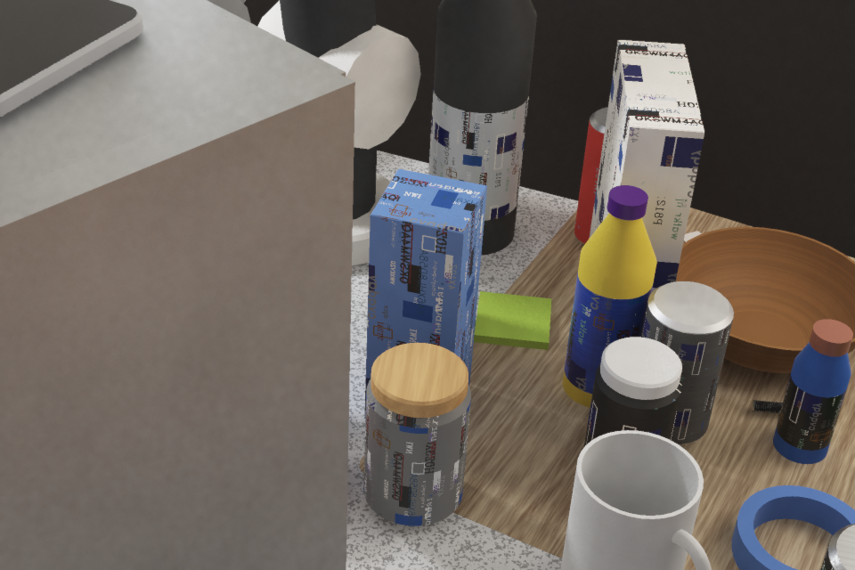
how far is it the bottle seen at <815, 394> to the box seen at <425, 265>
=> Roughly 0.319 m.
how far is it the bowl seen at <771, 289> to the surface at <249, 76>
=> Roughly 0.837 m.
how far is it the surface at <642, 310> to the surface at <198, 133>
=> Roughly 0.653 m.
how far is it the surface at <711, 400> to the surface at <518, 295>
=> Roughly 0.239 m.
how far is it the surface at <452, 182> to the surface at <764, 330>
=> Roughly 0.363 m.
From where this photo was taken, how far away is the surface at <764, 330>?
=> 1.198 m, roughly.
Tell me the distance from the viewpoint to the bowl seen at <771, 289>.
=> Maybe 1.233 m.
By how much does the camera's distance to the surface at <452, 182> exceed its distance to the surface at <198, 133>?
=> Close to 0.550 m.
